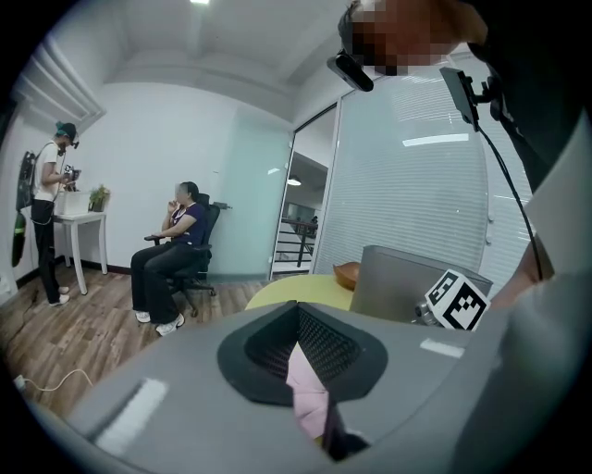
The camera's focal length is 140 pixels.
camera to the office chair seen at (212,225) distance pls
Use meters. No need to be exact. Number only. 1.40
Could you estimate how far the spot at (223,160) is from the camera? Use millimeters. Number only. 1536
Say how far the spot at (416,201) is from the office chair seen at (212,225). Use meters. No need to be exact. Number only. 1.78
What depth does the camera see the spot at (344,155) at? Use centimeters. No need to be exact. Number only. 109
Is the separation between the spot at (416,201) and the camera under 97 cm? yes
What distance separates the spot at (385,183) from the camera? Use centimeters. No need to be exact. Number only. 80
